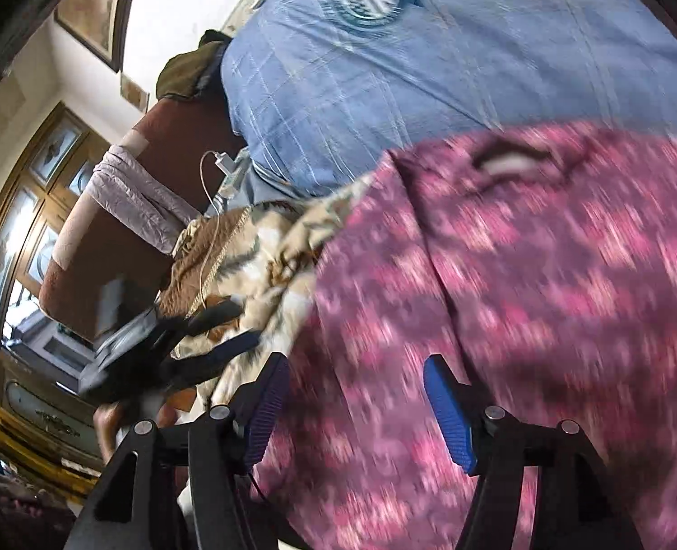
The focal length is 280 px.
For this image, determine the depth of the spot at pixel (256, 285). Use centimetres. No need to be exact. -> 48 cm
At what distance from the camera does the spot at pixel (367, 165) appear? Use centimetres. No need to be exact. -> 41 cm
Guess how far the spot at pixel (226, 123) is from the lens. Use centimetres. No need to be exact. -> 73 cm
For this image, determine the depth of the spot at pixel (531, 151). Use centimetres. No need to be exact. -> 22 cm
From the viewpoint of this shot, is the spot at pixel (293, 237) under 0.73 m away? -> yep
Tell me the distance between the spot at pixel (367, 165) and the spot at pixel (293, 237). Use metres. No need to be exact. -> 0.18 m
